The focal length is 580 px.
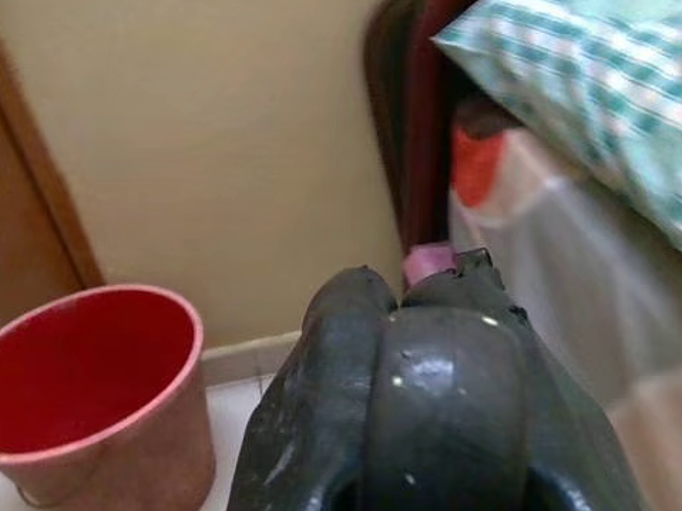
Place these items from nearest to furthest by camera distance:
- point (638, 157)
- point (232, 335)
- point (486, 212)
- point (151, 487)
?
point (638, 157), point (486, 212), point (151, 487), point (232, 335)

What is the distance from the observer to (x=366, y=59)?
0.725 meters

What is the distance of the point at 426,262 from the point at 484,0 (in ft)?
1.059

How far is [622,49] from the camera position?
1.351ft

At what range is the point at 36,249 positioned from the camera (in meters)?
0.832

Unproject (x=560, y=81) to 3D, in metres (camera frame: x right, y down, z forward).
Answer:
(0.172, -0.137, 0.447)

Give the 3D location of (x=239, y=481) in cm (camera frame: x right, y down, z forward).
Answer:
(-1.1, 2.5, 6.4)

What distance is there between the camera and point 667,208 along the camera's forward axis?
1.104 feet

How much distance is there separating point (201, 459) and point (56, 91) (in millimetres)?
518

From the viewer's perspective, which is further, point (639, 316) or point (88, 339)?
point (88, 339)

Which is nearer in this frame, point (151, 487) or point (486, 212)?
point (486, 212)

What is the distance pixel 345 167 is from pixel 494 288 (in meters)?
0.759

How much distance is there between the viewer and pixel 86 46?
686 mm

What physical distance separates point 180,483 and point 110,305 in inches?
10.36

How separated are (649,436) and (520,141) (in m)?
0.274

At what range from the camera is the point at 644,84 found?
38.3 centimetres

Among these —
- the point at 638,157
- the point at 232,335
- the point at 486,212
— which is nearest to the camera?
the point at 638,157

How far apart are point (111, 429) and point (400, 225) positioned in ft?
1.532

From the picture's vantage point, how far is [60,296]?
0.875 meters

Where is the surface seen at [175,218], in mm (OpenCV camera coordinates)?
(-235, -53, 837)

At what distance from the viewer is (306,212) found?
85.8 centimetres

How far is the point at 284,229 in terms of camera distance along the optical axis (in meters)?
0.866

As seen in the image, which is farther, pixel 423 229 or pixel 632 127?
pixel 423 229
